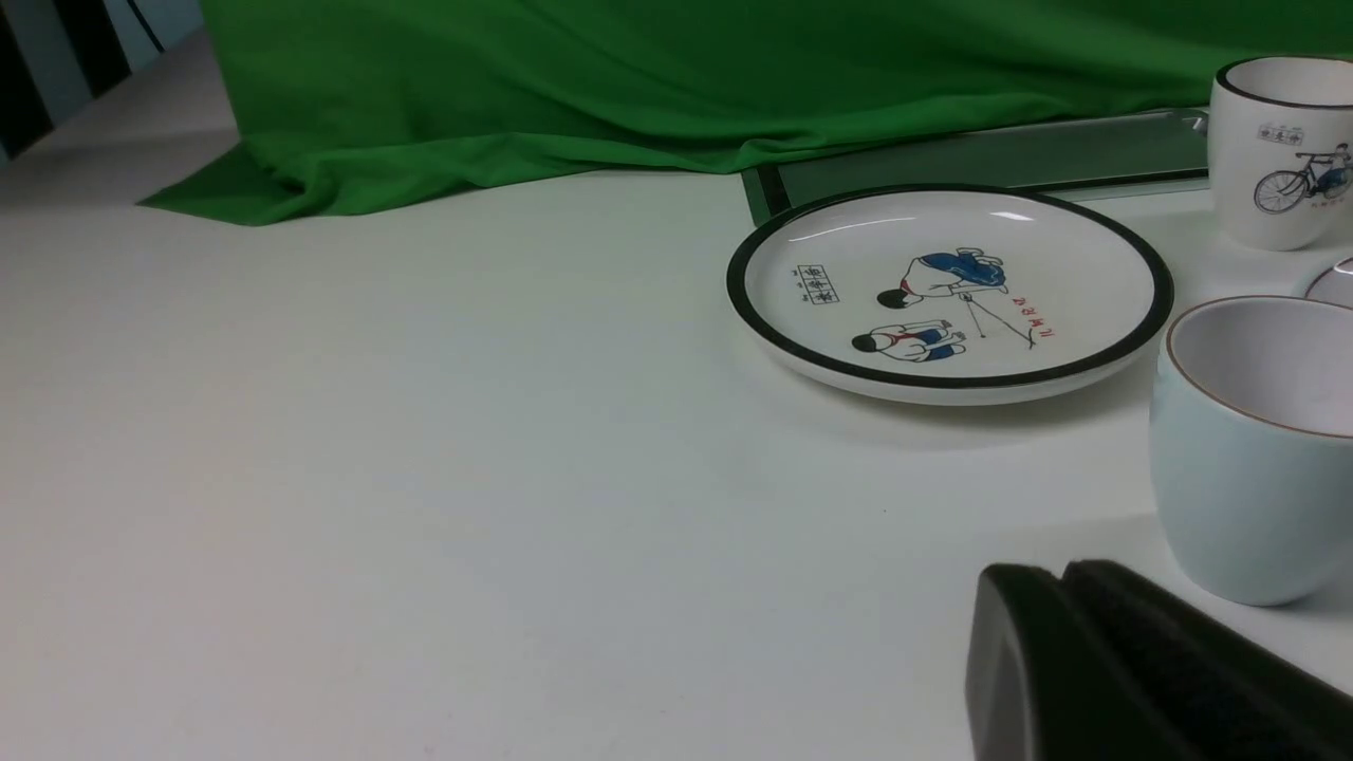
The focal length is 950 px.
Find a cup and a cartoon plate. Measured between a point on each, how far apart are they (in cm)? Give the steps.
Cup: at (1247, 444), depth ≈ 25.0 cm
Cartoon plate: at (952, 292), depth ≈ 44.3 cm
Offset across the image ≈ 6.4 cm
Depth offset = 44.3 - 25.0 = 19.3 cm
Total distance = sqrt(offset across the image^2 + depth offset^2) = sqrt(6.4^2 + 19.3^2) = 20.3 cm
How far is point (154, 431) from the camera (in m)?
0.414
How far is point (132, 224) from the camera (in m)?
0.606
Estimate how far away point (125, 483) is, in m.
0.386
